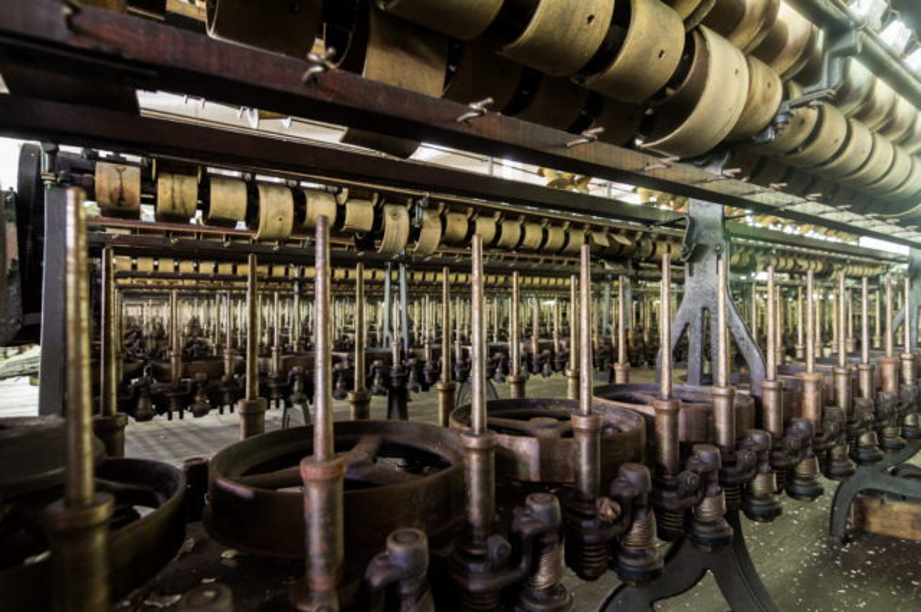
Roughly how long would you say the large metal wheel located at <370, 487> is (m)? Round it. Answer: 0.22
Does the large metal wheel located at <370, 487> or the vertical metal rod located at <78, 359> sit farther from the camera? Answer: large metal wheel
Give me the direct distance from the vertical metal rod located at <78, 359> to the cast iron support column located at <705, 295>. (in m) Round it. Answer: 0.93
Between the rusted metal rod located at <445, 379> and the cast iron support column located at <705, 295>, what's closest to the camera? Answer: rusted metal rod
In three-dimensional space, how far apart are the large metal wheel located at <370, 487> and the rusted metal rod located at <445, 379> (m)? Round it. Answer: 0.32
